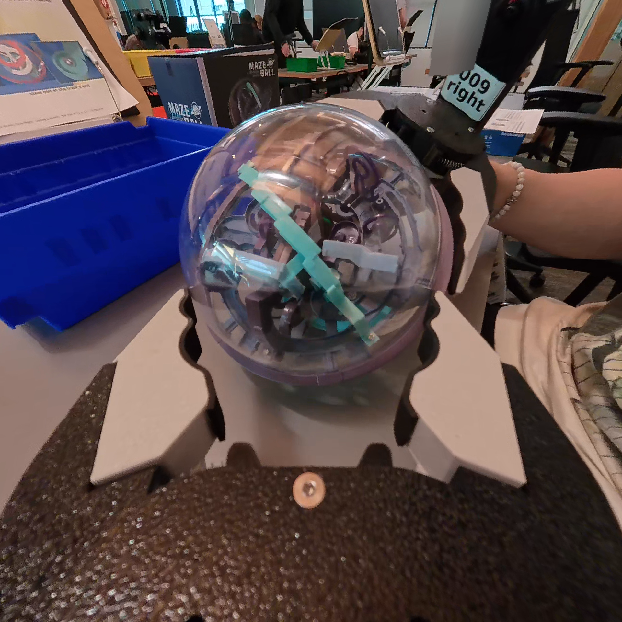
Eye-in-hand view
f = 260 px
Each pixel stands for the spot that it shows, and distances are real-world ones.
How distant is the spot at pixel <134, 345> from the spot at pixel <359, 215>? Answer: Roughly 103 millimetres.
How distant is the spot at pixel <497, 288> from the spot at pixel <220, 62>? Answer: Roughly 616 millimetres.
How distant is the spot at pixel <21, 420> from the spot at pixel <521, 231>? Answer: Roughly 485 millimetres.
Are the camera and the spot at pixel <134, 345> separated by more than 60 millimetres? Answer: Yes.
The spot at pixel <359, 215> is less than 200 millimetres from camera, true? Answer: Yes.
What's the camera's distance to the spot at pixel <521, 231>? Answer: Roughly 300 millimetres.
